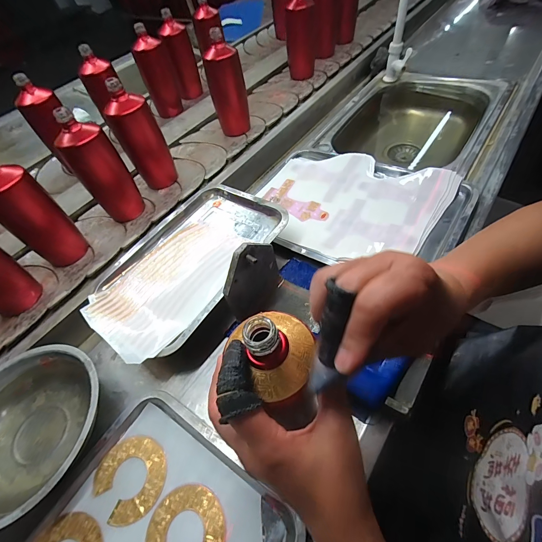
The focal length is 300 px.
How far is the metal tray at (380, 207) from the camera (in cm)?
57.1
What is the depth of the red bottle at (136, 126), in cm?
61.2
